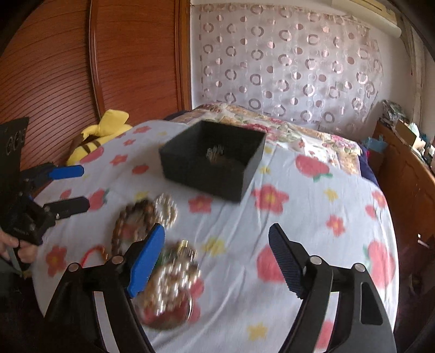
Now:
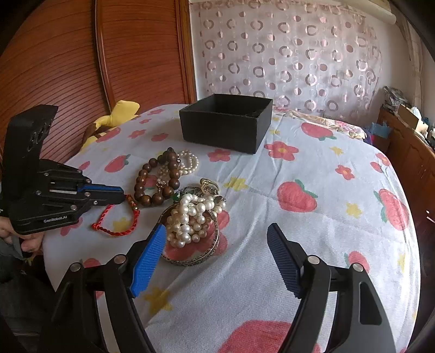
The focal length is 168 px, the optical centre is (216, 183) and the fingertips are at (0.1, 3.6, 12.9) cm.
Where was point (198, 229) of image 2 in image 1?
[172, 299]
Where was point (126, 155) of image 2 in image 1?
[105, 189]
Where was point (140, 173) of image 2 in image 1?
[117, 223]
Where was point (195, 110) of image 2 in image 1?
[177, 151]
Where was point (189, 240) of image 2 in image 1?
[164, 310]
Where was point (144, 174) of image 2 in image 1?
[121, 224]
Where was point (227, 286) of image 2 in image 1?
[199, 349]
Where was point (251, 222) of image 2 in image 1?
[224, 294]
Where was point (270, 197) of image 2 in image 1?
[249, 265]
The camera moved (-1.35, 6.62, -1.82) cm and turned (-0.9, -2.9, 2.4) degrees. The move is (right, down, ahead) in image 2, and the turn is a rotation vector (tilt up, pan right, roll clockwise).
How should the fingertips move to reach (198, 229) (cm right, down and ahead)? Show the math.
Same point in image 1: (172, 299)
Lens distortion: too large to triangulate
Estimated depth ≈ 14.0 cm
Right of the camera ≈ -1.6 cm
Down from the camera ≈ 4.0 cm
Offset = (right, down, depth) - fingertips = (-1.6, 4.0, 14.0) - (0.1, 3.6, 12.9) = (-1.7, 0.4, 1.1) cm
Between the fingers? maybe
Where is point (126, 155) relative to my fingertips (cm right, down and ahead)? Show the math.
Same point in image 1: (105, 189)
Lens distortion: too large to triangulate
Estimated depth ≈ 27.0 cm
Right of the camera ≈ -16.5 cm
Down from the camera ≈ -5.1 cm
Offset = (right, down, depth) - fingertips = (-16.5, -5.1, 27.0) - (0.1, 3.6, 12.9) = (-16.6, -8.7, 14.1) cm
Between the fingers? no
